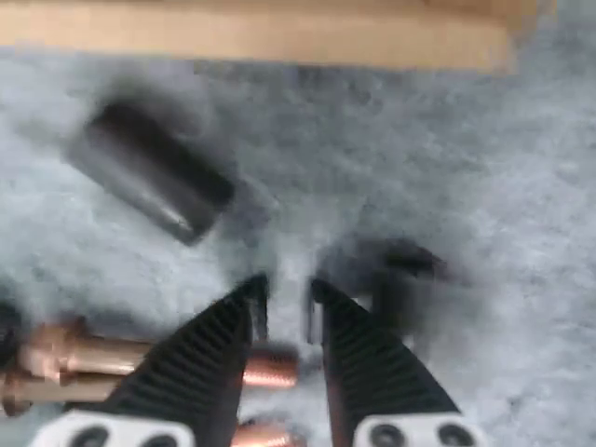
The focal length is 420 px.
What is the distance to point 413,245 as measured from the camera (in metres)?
0.111

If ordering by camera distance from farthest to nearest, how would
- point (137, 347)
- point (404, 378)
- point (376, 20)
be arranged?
point (137, 347), point (404, 378), point (376, 20)

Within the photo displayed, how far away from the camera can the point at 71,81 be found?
98mm

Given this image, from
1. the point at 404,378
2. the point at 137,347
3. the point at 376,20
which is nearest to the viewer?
the point at 376,20

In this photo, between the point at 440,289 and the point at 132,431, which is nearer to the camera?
the point at 132,431

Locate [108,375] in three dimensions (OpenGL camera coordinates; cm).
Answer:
(-5.6, -4.7, -12.9)

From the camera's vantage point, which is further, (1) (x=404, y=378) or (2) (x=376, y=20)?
(1) (x=404, y=378)

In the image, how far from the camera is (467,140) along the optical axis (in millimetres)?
97

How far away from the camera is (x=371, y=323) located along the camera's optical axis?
0.106 metres

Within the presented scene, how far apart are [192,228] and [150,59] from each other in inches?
1.54

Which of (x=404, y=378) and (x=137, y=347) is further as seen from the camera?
(x=137, y=347)

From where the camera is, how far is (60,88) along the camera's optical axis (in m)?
0.100

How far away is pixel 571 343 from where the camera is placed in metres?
0.121

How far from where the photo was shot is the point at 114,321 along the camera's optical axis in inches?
5.16

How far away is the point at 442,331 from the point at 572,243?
0.134 feet

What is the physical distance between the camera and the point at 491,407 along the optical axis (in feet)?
0.442

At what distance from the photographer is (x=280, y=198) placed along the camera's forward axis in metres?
0.108

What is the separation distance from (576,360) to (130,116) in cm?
13.9

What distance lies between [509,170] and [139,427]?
9.5 centimetres

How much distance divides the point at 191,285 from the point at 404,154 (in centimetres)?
7.0

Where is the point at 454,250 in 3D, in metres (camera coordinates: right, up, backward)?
(0.042, -0.008, -0.110)

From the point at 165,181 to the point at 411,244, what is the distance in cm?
6.3

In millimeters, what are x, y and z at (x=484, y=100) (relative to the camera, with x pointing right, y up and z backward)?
(42, 26, -93)
